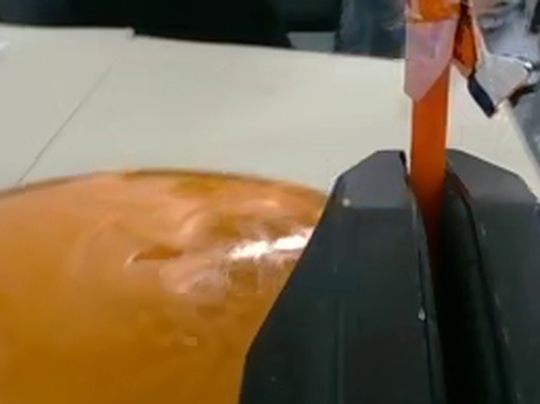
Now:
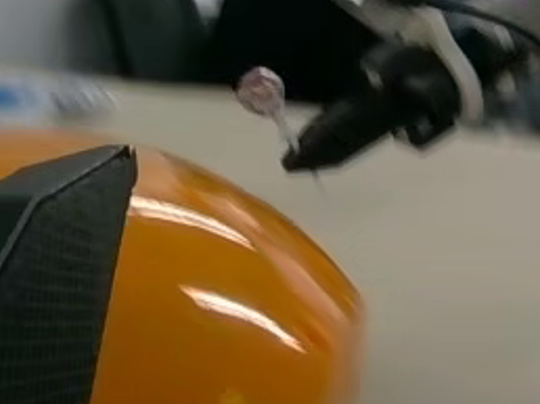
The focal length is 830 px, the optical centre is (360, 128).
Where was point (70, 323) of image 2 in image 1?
on the gripper
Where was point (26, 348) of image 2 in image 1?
on the gripper
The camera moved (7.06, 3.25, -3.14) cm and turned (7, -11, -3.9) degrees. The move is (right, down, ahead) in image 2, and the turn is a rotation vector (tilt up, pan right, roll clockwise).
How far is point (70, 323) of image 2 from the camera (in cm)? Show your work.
Match in image 1: it moves with the camera, so can't triangulate
Estimated depth ≈ 8.1 cm
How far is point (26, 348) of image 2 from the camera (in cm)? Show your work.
Match in image 1: it moves with the camera, so can't triangulate
Estimated depth ≈ 7.1 cm
